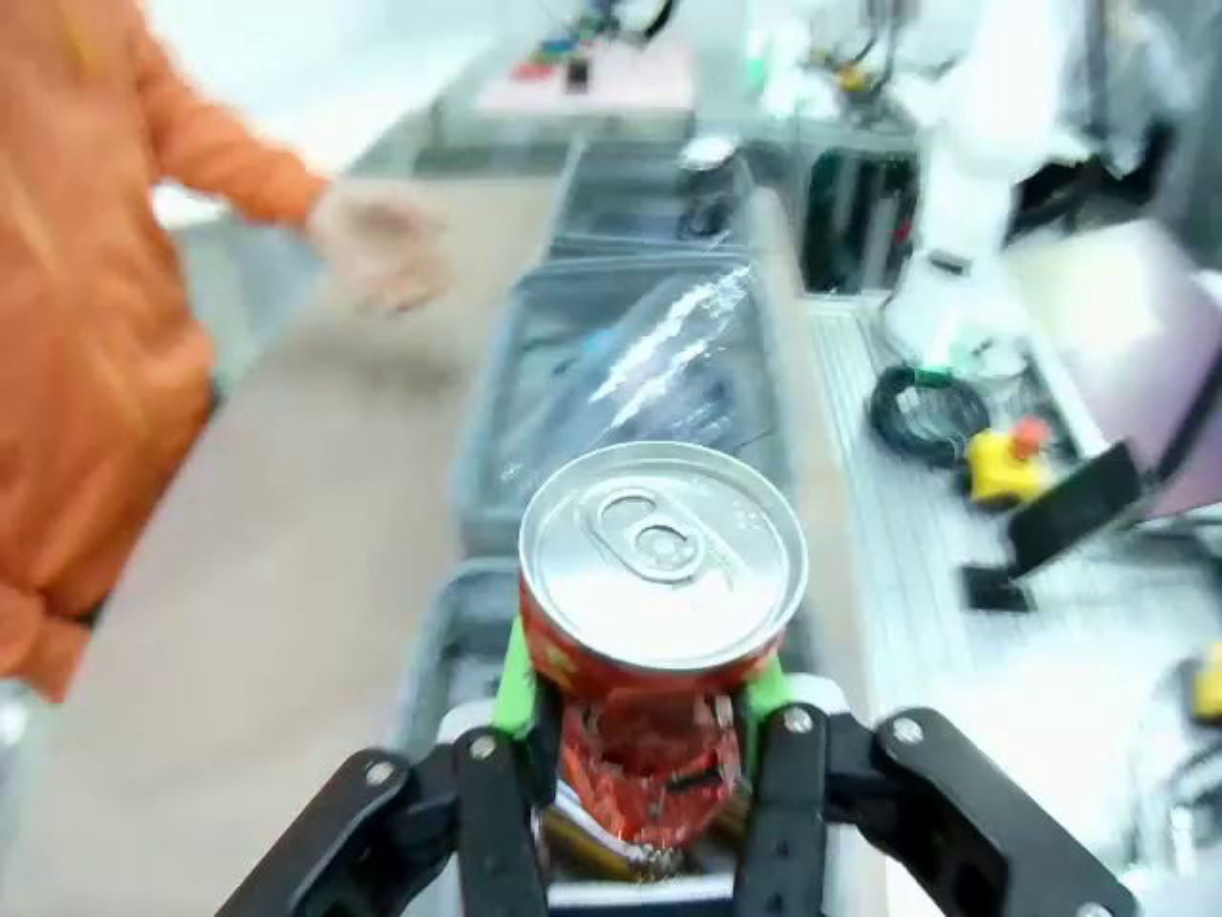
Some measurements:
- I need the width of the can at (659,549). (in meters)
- 0.047m
